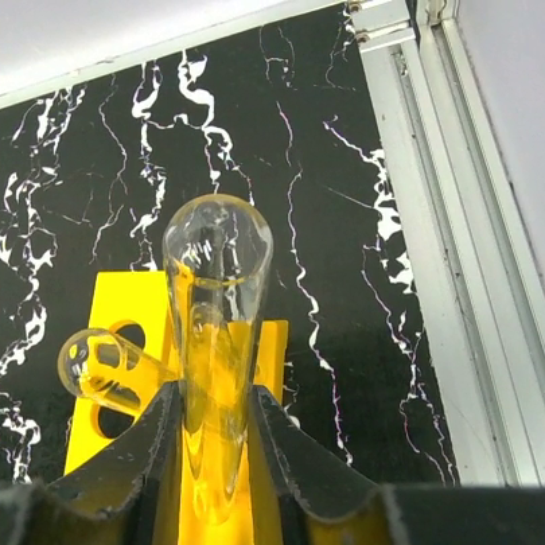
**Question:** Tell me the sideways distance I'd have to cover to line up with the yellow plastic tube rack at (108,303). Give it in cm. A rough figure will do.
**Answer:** 5cm to the left.

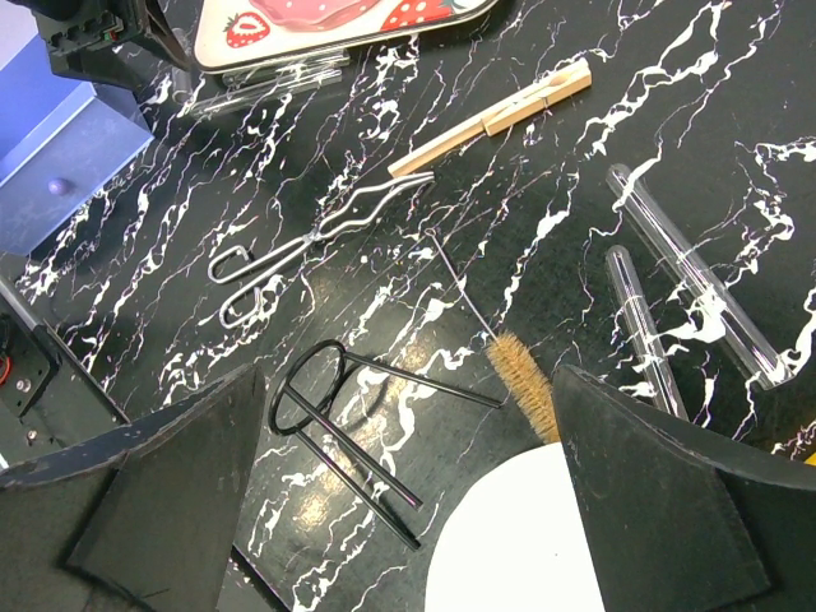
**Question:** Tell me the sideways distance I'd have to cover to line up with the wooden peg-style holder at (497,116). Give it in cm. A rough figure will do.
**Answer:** 7cm to the right.

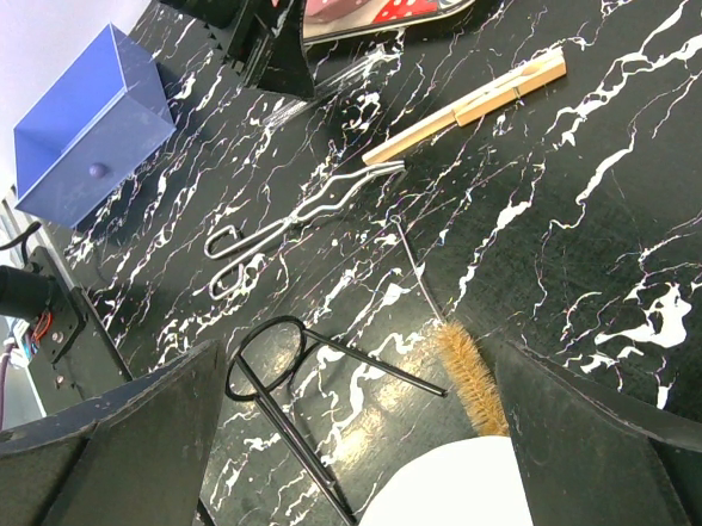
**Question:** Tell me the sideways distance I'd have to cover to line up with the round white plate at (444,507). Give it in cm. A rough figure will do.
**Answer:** 5cm to the right.

